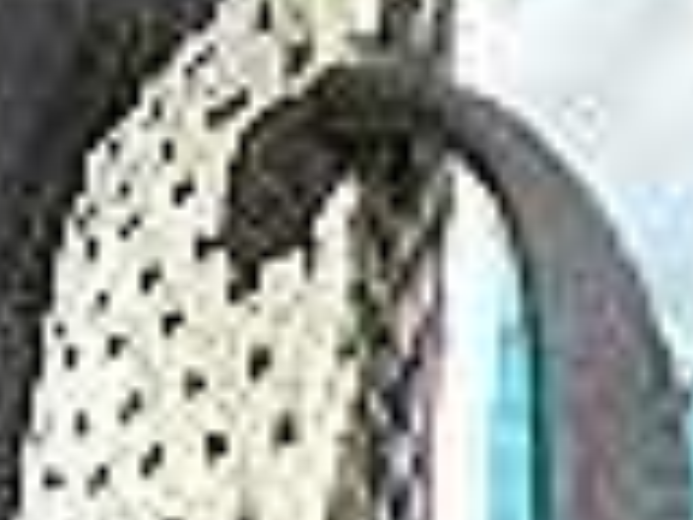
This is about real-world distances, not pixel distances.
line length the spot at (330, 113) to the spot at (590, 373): 6.4 cm
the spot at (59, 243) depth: 29.7 cm
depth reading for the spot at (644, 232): 32.5 cm
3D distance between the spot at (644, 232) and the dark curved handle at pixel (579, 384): 24.5 cm
